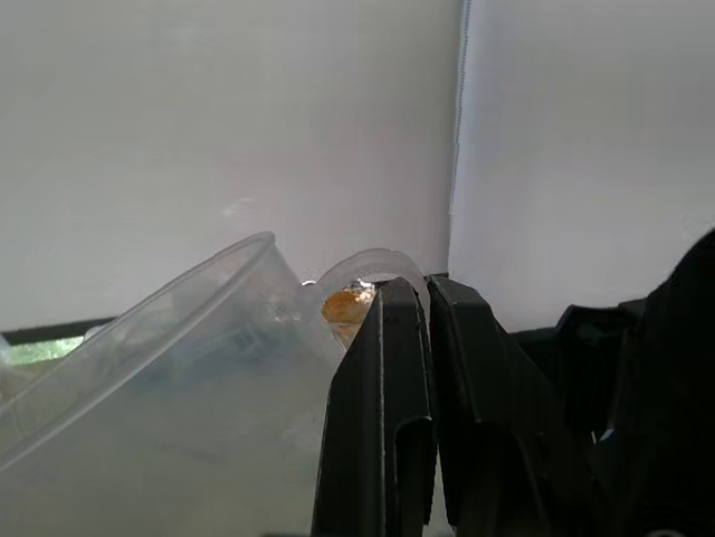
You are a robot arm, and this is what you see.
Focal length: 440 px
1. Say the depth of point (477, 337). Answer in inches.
Maybe 3 inches.
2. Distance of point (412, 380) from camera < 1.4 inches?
No.
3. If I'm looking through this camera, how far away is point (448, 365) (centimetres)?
Roughly 7 centimetres from the viewpoint.
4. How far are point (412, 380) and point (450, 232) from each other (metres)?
0.82 metres
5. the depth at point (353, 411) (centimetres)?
6 centimetres from the camera.
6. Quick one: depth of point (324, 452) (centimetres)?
The depth is 6 centimetres.
